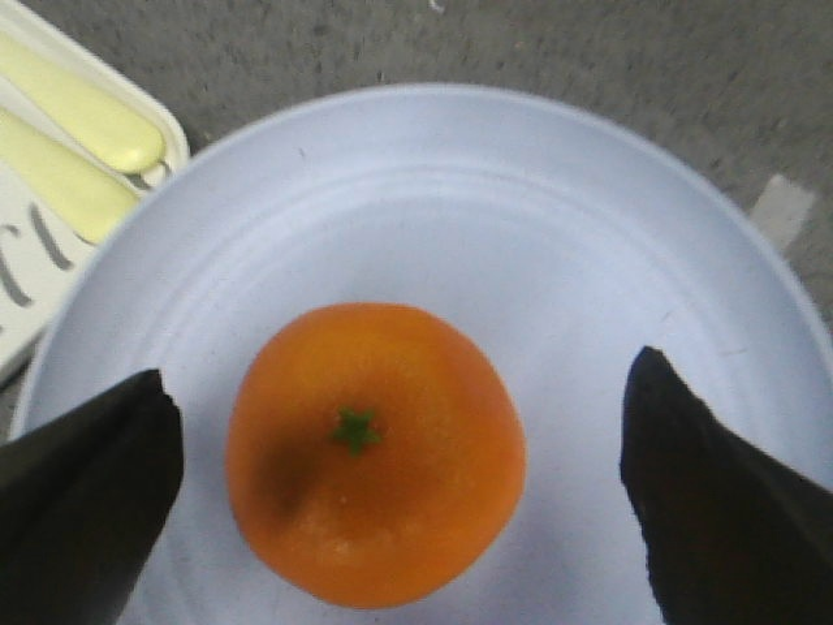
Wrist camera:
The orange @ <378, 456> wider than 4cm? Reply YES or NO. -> YES
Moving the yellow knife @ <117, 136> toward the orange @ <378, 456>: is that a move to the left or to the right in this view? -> right
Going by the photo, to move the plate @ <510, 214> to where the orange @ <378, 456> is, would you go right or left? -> left
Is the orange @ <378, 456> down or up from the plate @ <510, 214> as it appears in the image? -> down
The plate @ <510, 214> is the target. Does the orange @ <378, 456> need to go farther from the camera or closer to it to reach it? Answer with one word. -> farther
